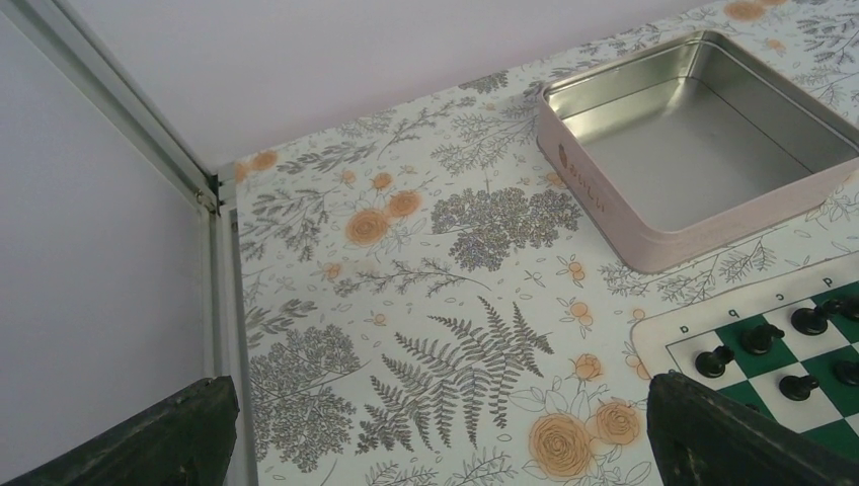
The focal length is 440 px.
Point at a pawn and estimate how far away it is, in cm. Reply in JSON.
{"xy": [711, 361], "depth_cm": 28.8}
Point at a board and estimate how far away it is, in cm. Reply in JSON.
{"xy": [687, 331], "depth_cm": 31.1}
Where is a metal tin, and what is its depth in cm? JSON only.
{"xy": [696, 151], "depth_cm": 39.8}
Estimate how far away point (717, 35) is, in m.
0.393
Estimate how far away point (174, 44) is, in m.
0.392
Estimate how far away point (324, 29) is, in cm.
42.2
